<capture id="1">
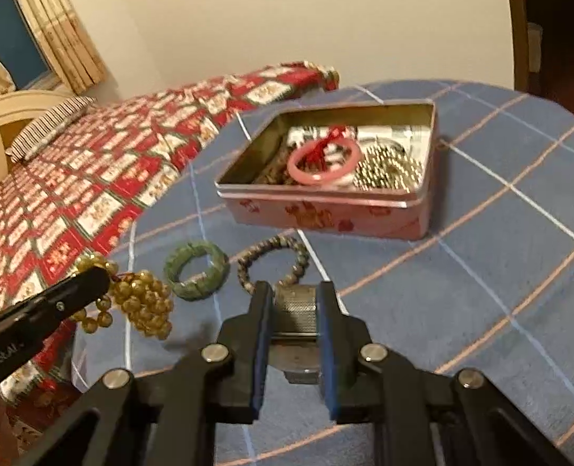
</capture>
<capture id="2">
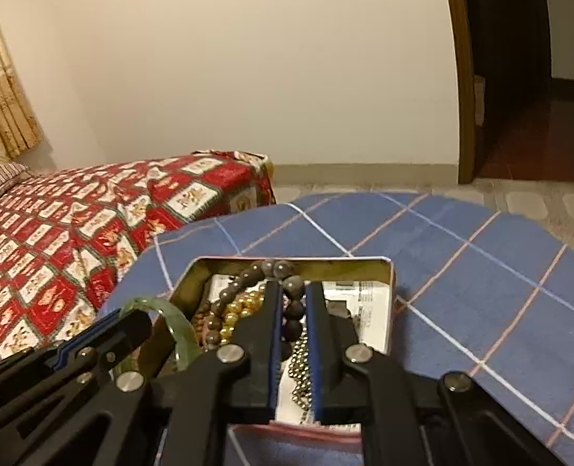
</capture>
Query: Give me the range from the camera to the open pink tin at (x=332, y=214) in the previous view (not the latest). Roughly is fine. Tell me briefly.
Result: Estimated at 26cm.
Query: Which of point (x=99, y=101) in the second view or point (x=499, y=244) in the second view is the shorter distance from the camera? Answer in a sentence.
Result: Pretty sure it's point (x=499, y=244) in the second view.
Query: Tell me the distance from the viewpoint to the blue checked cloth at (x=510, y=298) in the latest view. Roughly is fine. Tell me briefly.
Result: Roughly 23cm.
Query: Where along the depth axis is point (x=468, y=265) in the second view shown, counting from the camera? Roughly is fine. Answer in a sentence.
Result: I'd estimate 27cm.
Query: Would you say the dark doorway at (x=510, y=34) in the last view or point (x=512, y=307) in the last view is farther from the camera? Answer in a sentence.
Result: I think the dark doorway at (x=510, y=34) in the last view.
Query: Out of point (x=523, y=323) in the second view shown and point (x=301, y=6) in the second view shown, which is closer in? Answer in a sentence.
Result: I'd say point (x=523, y=323) in the second view shown.
